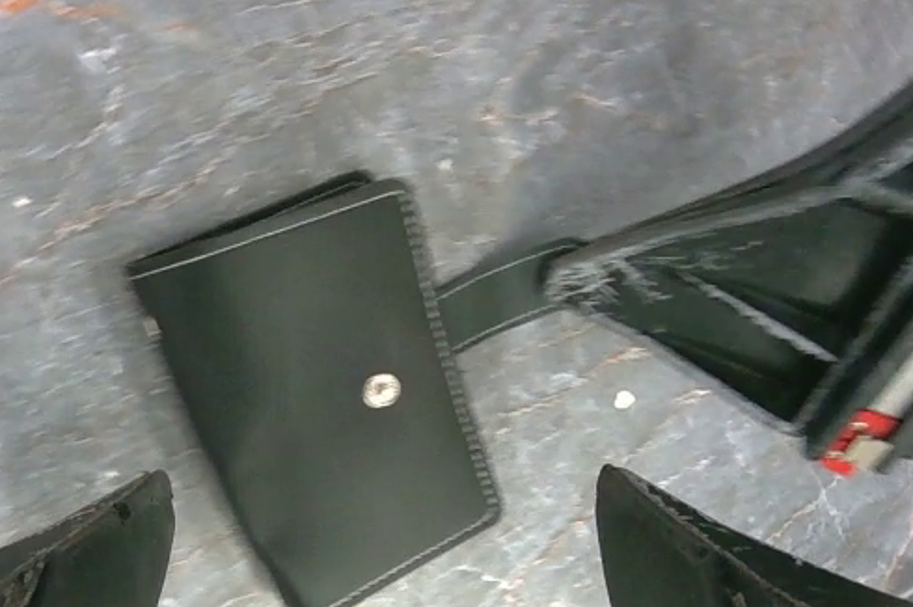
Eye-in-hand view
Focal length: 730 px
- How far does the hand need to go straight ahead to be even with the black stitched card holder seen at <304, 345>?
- Around 5 centimetres to go.
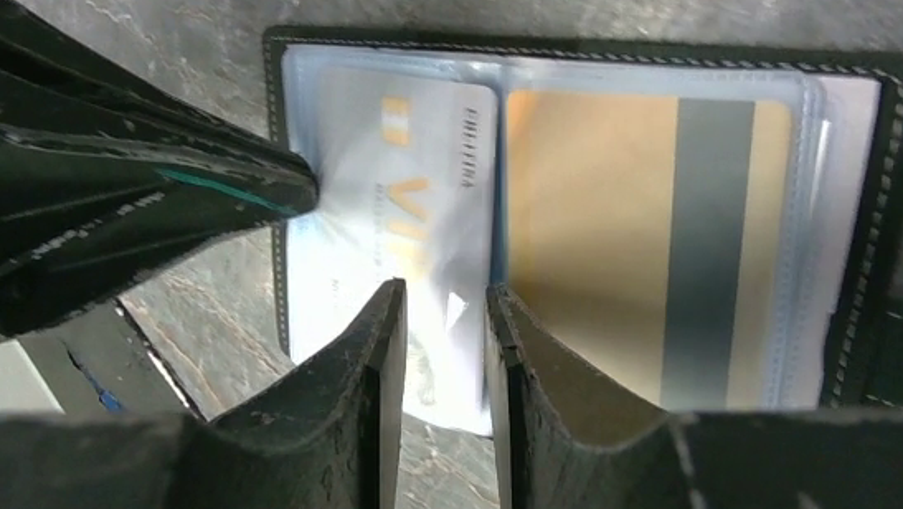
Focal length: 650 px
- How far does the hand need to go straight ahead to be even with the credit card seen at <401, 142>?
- Around 3 centimetres to go.
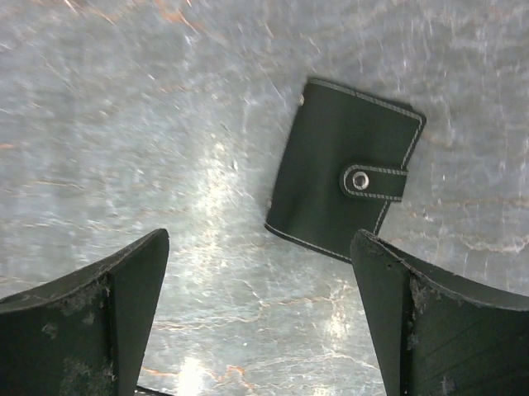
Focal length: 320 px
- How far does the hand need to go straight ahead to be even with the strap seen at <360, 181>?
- Around 6 centimetres to go.
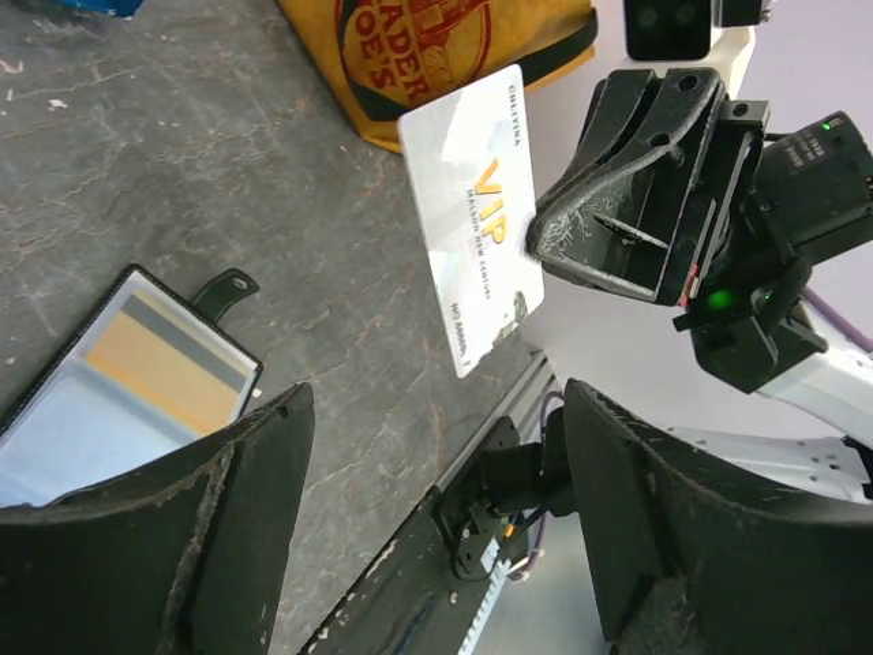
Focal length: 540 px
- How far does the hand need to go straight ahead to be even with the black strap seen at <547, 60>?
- Around 42 centimetres to go.
